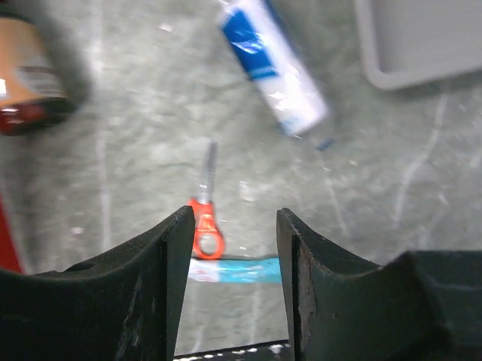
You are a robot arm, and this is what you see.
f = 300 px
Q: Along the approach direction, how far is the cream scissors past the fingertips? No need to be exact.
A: Not in view
